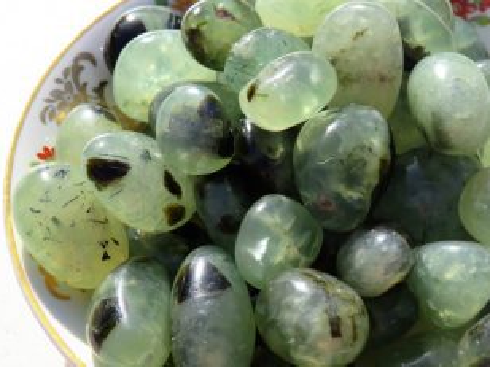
<question>How long is the glossy green pebble at (67,226)? Use a full sentence.</question>
<answer>The overall length of the glossy green pebble at (67,226) works out to 26 mm.</answer>
<question>What's the camera depth reading for the glossy green pebble at (67,226)? Use a full sentence.</question>
<answer>Measured from the camera, the glossy green pebble at (67,226) is 247 mm away.</answer>
